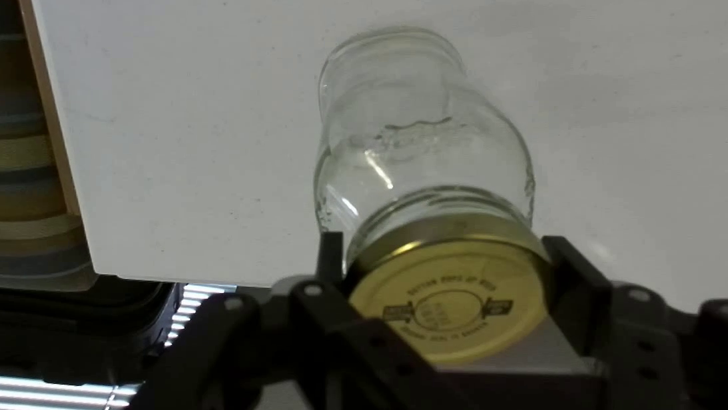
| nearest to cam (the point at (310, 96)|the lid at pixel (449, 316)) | The lid at pixel (449, 316). |
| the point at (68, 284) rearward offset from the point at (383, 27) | 16.2 centimeters. |
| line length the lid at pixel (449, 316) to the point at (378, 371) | 7.2 centimeters. |
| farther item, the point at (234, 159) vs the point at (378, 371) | The point at (234, 159). |
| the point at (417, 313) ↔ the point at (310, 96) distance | 18.2 centimeters. |
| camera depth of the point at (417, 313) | 15.0 centimeters. |
